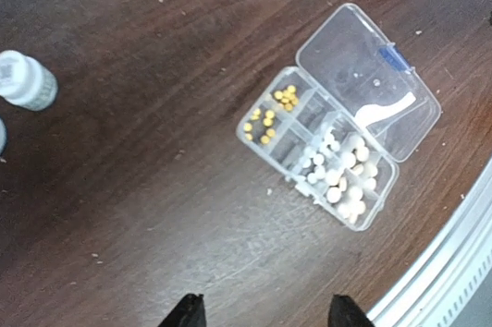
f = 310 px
What's the approach distance from the fingertips to the small white bottle at pixel (x=17, y=76)?
[a] 4.3 centimetres
[b] 2.8 centimetres
[c] 6.7 centimetres
Answer: [c] 6.7 centimetres
In the wrist camera, up or down from the end effector centerline, how far is the small white bottle at pixel (x=17, y=76)?
[a] up: 7.0 centimetres
[b] down: 7.0 centimetres
Answer: [a] up: 7.0 centimetres
Which way must you shift to be aligned with the small white bottle at pixel (x=17, y=76): left or right?
[a] left
[b] right
Answer: [a] left
